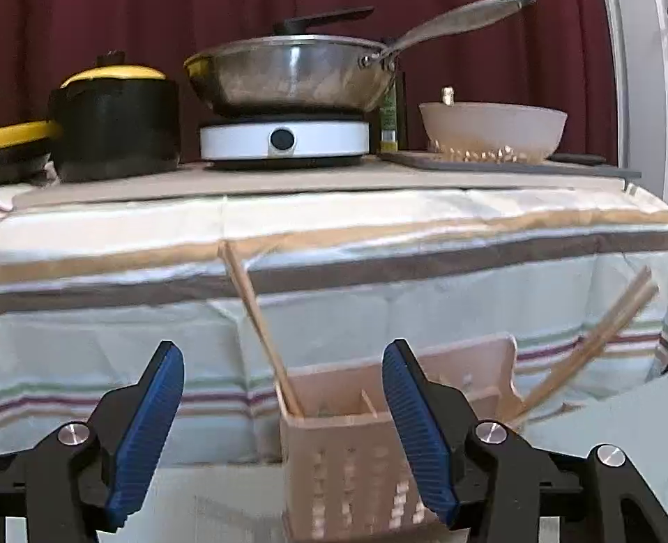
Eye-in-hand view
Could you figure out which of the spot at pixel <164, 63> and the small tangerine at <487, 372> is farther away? not in the image
0.11 m — is the spot at pixel <295, 423> closer than that to the camera? no
Tell me the distance from the viewpoint to the striped-cloth table at <75, 293>. In m, please. 0.402
